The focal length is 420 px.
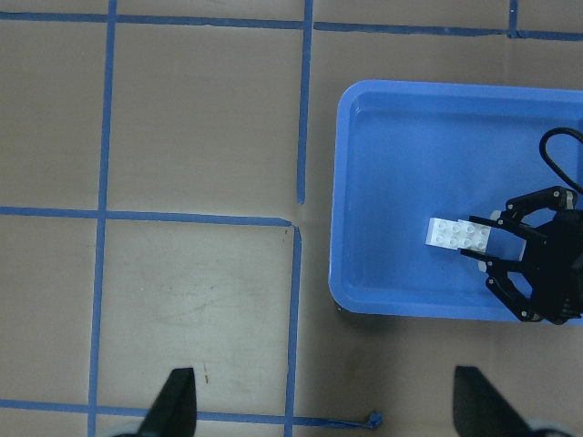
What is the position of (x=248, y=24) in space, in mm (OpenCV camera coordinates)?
(-56, -240, 517)

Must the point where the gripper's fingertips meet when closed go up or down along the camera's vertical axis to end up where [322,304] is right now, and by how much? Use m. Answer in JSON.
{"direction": "down", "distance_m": 0.045}

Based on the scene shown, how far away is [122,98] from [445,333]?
486mm

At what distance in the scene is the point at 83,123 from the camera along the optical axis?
0.519 meters

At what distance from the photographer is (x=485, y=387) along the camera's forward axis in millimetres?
127

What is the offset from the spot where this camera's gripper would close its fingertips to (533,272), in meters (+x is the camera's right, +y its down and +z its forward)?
(0.217, -0.007, 0.244)

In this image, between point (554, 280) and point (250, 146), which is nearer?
point (554, 280)

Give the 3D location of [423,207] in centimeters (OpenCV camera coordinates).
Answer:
(15.6, -1.6, 50.9)

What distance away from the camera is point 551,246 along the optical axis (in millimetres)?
390

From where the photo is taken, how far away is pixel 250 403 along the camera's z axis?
513 mm

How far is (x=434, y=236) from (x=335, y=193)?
0.126 m

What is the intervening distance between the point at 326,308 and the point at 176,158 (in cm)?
25.8

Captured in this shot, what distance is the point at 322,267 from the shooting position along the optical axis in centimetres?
51.2

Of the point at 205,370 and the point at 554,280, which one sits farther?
the point at 205,370

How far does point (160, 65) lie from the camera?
20.40 inches

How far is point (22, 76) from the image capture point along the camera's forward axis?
521 millimetres

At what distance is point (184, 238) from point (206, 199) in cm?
5.5

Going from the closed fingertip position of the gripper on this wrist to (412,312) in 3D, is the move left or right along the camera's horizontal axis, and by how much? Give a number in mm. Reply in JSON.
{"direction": "right", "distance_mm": 122}

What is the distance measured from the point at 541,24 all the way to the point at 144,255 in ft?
1.832

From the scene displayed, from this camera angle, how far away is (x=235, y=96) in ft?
1.693

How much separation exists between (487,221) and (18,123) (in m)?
0.574

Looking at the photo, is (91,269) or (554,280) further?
(91,269)

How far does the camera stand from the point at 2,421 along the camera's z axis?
0.519 meters

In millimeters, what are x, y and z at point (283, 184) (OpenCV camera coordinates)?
(-12, -44, 514)

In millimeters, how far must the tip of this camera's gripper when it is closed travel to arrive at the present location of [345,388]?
383
